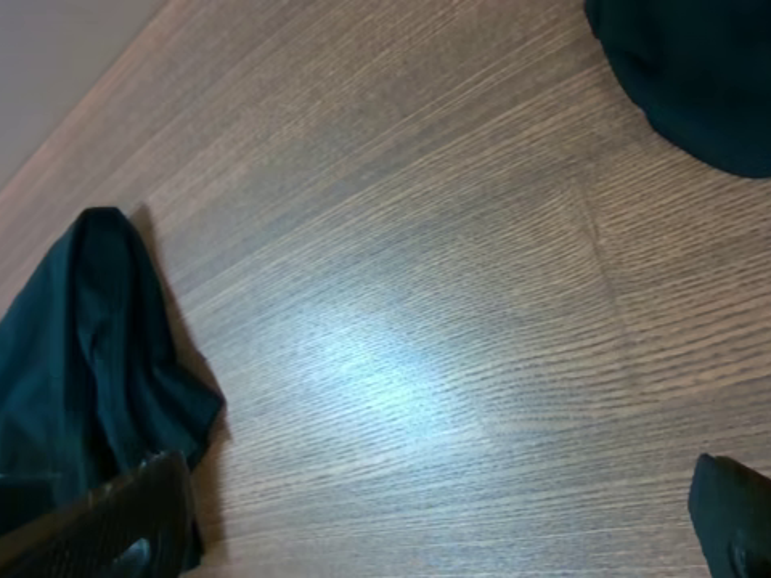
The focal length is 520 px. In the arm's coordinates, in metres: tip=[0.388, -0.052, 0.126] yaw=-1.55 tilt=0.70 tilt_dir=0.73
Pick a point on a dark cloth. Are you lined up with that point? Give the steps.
Dark cloth: pixel (77, 400)
Spot straight below the gripper: (615, 396)
Gap right in the picture ≈ -0.360 m
Gap up in the picture ≈ -0.025 m
Picture right, in the arm's axes = (cos(yaw), sin(yaw)) = (cos(-1.55), sin(-1.55)) = (0.021, -1.000)
Picture up, in the arm's axes = (-sin(yaw), cos(yaw)) = (1.000, 0.021)
Move = gap right × picture right + gap up × picture up = -0.360 × (0.021, -1.000) + (-0.025) × (1.000, 0.021) = (-0.033, 0.359) m
Goal = tip + move = (0.388, -0.052) + (-0.033, 0.359) = (0.355, 0.307) m
Length of the move = √((-0.033)² + 0.359²) = 0.361 m
Lined up (within 0.02 m)? 0.361 ≥ 0.02, so no
